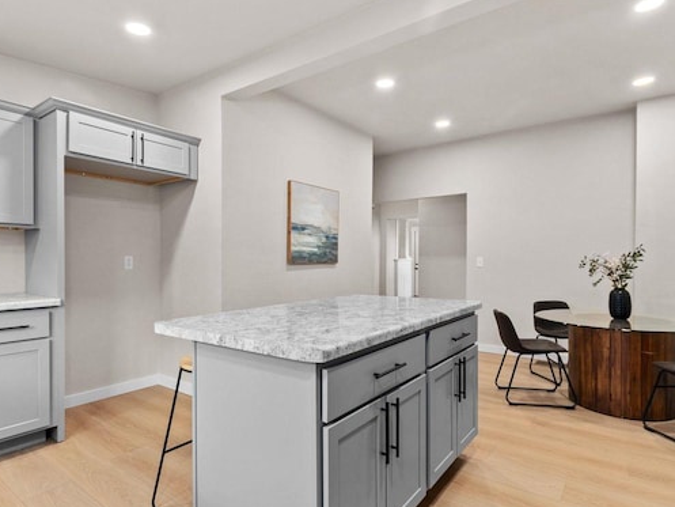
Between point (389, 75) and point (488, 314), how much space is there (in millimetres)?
3333

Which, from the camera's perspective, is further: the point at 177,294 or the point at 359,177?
the point at 359,177

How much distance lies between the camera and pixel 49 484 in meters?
2.26

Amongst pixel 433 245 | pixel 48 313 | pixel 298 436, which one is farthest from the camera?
pixel 433 245

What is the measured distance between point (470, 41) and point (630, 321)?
8.38 feet

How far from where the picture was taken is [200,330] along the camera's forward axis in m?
1.60

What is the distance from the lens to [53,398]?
278 cm

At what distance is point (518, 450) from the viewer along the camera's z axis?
107 inches

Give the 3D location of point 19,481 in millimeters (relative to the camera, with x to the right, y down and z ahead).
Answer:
(-1750, 1256, 2287)

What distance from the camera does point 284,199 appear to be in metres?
4.12

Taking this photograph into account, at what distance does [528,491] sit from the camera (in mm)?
2248

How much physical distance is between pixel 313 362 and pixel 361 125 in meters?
4.21

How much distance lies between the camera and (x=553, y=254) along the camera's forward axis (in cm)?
506

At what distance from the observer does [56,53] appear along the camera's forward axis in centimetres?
318

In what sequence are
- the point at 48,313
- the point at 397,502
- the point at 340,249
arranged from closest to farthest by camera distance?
the point at 397,502
the point at 48,313
the point at 340,249

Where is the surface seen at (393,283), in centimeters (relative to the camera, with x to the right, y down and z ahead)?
(108, 58, 833)

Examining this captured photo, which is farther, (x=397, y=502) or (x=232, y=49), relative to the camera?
(x=232, y=49)

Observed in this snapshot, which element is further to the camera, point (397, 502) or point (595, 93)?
point (595, 93)

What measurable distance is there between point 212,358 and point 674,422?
11.4 feet

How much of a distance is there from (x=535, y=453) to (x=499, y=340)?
2909 mm

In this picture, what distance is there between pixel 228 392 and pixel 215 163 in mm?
2470

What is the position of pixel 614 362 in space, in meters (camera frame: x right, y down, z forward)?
(2.12, 0.83, 3.31)

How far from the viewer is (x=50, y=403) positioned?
276 centimetres
